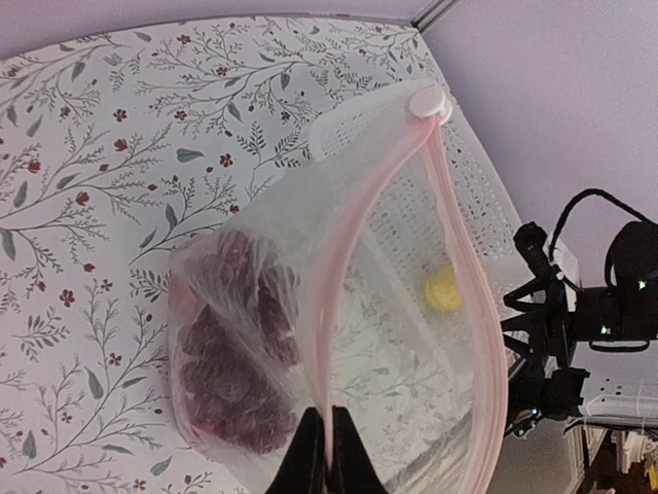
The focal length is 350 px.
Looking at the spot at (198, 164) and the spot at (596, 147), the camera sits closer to the spot at (198, 164).
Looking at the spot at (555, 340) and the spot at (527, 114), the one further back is the spot at (527, 114).
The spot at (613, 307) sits 251 millimeters from the camera.
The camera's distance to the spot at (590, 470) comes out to 702 millimeters.
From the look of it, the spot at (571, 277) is 306 millimeters from the camera.
